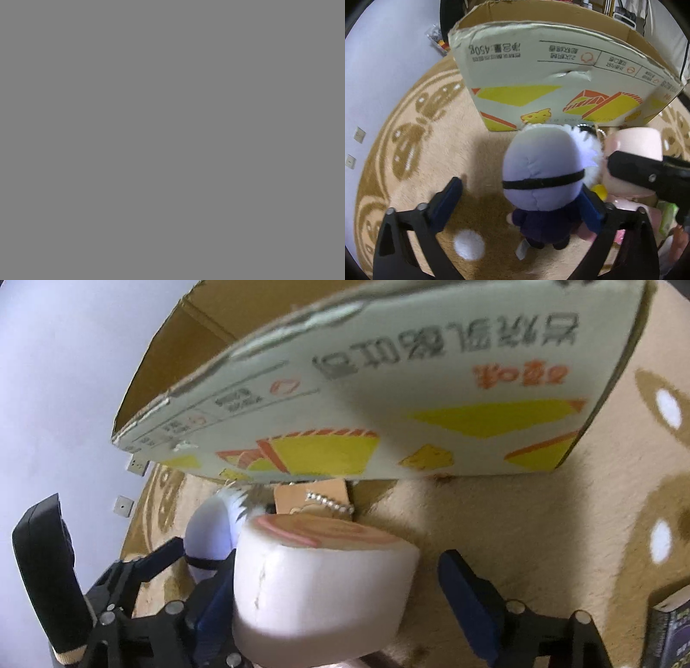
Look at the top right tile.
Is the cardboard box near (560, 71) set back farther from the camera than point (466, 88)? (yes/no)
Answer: no
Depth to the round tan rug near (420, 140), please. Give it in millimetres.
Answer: 151 millimetres
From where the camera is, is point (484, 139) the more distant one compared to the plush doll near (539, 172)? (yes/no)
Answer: yes
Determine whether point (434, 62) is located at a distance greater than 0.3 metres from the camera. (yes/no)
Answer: yes
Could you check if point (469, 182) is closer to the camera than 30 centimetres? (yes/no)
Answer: yes
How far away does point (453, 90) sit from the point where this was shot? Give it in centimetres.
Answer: 18.9 centimetres
